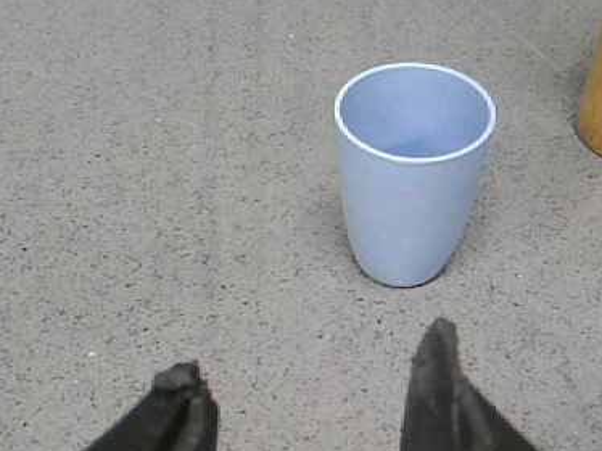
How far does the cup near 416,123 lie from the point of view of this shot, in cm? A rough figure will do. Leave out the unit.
43
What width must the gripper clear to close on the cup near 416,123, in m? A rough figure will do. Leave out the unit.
0.07
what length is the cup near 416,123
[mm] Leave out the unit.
118
